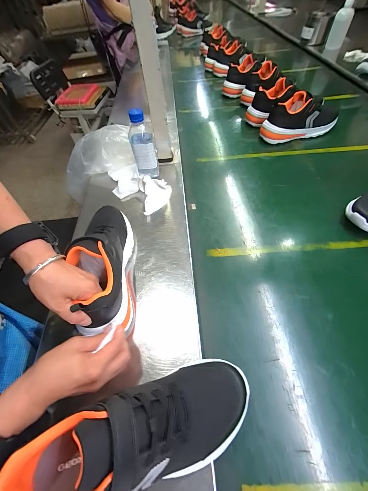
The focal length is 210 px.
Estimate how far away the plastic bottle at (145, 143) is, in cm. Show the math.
Opposite edges: (137, 108), (149, 176)
Real span across the view ≈ 17.6 cm
Span in the image = √((149 − 137)² + (176 − 108)²) = 69 px
Distance from the camera = focal length × real span / span in the image = 210 × 17.6 / 69 = 53.6 cm
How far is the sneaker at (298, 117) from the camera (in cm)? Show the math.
Opposite edges: (259, 128), (338, 113)
Real span across the view ≈ 25.3 cm
Span in the image = √((338 − 259)² + (128 − 113)²) = 80 px
Distance from the camera = focal length × real span / span in the image = 210 × 25.3 / 80 = 66.4 cm
